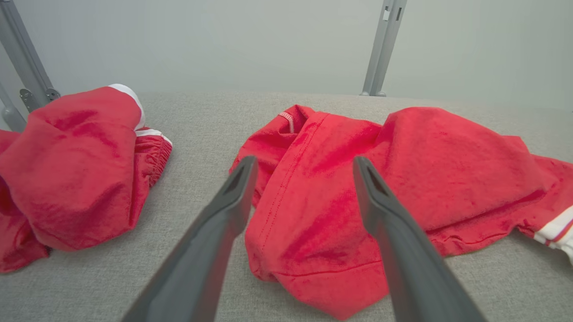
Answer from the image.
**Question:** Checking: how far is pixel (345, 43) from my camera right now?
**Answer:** 56.8 centimetres

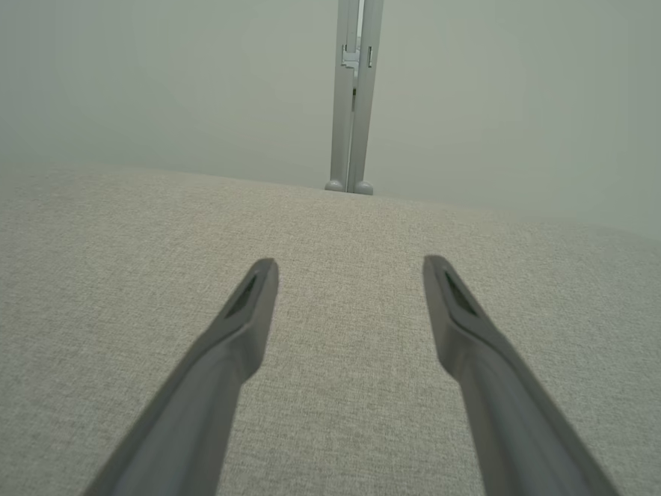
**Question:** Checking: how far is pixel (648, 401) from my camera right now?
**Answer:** 22.7 centimetres

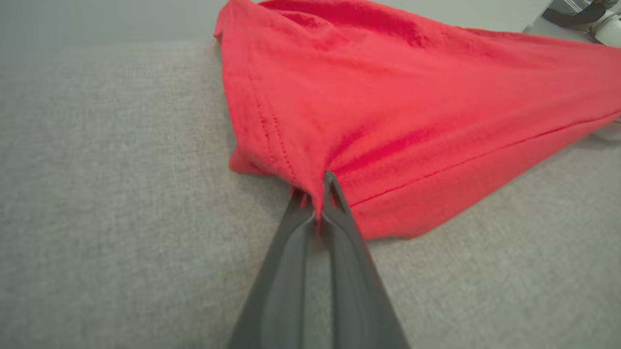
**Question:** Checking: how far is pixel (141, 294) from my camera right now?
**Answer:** 7.9 centimetres

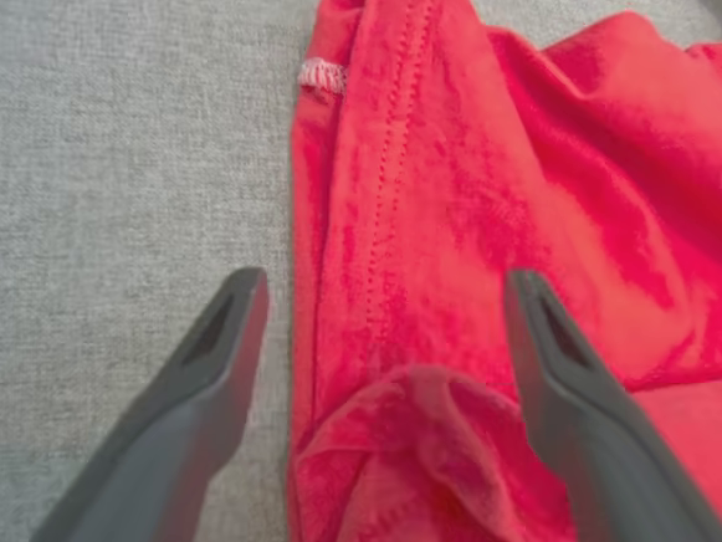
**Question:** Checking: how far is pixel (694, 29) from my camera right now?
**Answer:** 23.1 centimetres

